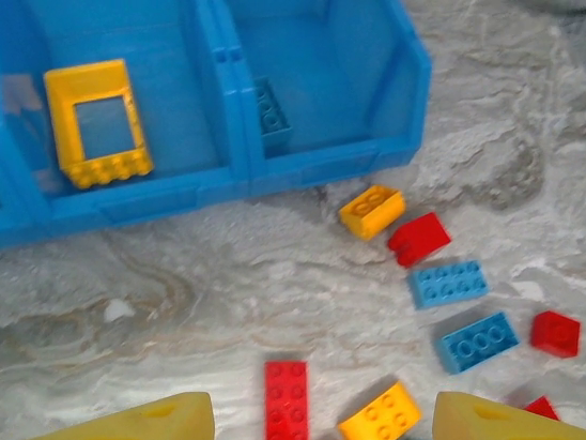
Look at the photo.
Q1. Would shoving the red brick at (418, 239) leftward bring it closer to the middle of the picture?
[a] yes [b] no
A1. [a]

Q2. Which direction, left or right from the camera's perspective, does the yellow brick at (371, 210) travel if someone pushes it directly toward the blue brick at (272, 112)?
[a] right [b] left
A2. [b]

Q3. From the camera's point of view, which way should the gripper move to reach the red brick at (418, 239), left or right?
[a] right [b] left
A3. [a]

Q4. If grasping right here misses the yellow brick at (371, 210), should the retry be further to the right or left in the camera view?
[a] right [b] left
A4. [a]

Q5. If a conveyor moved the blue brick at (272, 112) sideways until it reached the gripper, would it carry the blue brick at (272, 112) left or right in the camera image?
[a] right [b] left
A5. [a]

